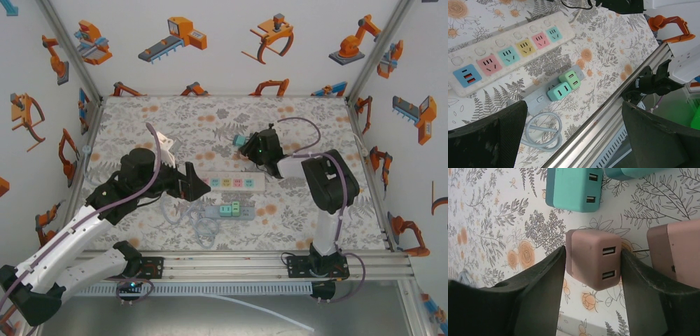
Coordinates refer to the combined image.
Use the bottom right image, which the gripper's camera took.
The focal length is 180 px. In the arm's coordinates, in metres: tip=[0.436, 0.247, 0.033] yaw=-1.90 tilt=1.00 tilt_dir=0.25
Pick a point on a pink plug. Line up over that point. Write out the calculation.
Pink plug: pixel (594, 262)
Spot straight below the gripper: (592, 252)
Gap right in the image ≈ 0.017 m
Gap up in the image ≈ -0.001 m
Image right, in the arm's axes = (cos(yaw), sin(yaw)) = (cos(-1.90), sin(-1.90)) = (-0.323, -0.946)
Image up, in the arm's axes = (-sin(yaw), cos(yaw)) = (0.946, -0.323)
Move = gap right * image right + gap up * image up = 0.017 * (-0.323, -0.946) + (-0.001) * (0.946, -0.323) = (-0.006, -0.016) m
New position = tip + move = (0.436, 0.247) + (-0.006, -0.016) = (0.430, 0.231) m
Distance to move = sqrt((-0.006)^2 + (-0.016)^2) = 0.017 m
Already lined up (within 0.02 m)? 0.017 < 0.02, so yes
